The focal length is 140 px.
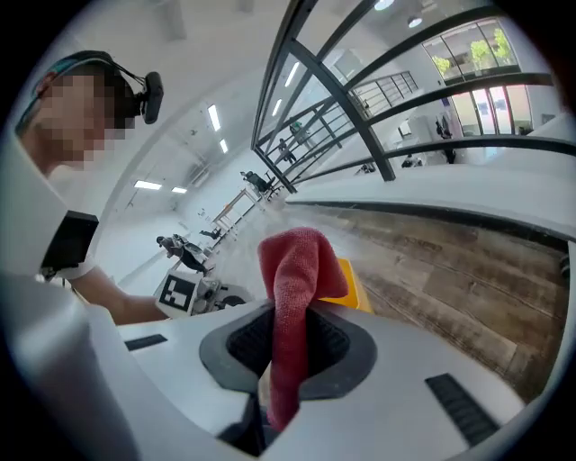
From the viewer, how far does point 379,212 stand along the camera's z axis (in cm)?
65.9

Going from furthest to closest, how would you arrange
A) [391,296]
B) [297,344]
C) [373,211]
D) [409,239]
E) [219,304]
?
[373,211] > [409,239] > [391,296] > [219,304] > [297,344]

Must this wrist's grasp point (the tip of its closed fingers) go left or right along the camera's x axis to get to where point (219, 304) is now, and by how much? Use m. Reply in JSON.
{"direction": "left", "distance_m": 0.120}

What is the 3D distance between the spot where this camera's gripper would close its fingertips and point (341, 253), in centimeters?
62.5

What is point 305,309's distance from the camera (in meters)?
0.082

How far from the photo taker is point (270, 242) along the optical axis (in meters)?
0.108

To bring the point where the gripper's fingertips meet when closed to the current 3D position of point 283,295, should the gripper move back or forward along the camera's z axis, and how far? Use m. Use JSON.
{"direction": "back", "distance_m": 0.022}

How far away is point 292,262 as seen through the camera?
0.309ft

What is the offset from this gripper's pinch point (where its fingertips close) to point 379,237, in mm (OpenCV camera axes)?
(414, -27, 453)

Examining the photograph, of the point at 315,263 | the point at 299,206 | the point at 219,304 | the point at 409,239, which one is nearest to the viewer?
the point at 315,263

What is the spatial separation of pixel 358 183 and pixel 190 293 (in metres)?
1.019

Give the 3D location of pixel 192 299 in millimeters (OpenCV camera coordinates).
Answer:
(-162, 112, 182)

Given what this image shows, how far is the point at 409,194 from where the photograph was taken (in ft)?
1.528

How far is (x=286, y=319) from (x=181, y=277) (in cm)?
22.2

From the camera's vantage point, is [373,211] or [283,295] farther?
[373,211]

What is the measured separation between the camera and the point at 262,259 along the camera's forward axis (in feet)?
0.363

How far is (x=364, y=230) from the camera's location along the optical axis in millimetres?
658

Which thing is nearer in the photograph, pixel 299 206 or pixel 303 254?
pixel 303 254

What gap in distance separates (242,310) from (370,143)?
0.769m

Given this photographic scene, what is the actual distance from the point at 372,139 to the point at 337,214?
537 mm

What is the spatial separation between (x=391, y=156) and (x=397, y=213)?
27.6cm

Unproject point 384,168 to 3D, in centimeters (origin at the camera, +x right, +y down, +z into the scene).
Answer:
(48.0, -31.9, 57.6)

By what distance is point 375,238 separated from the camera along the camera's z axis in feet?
1.883

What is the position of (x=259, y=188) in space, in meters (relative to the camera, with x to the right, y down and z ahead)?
(-0.960, -1.338, 4.083)

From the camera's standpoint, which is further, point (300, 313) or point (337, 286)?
point (337, 286)

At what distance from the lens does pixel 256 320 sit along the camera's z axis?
71 millimetres

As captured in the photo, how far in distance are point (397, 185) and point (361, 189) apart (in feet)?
0.794
